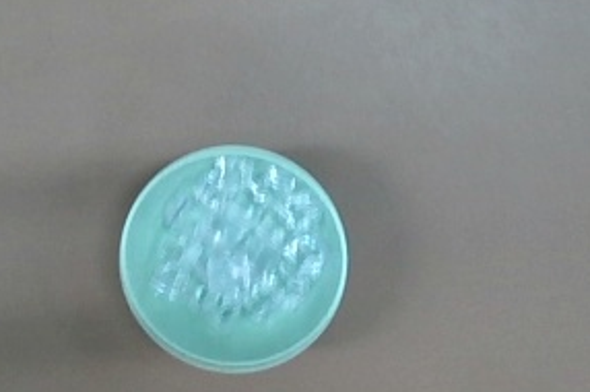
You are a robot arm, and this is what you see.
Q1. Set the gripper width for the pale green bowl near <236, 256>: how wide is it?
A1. Approx. 13.5 centimeters.

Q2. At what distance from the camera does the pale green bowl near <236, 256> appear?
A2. Approx. 49.8 centimeters.

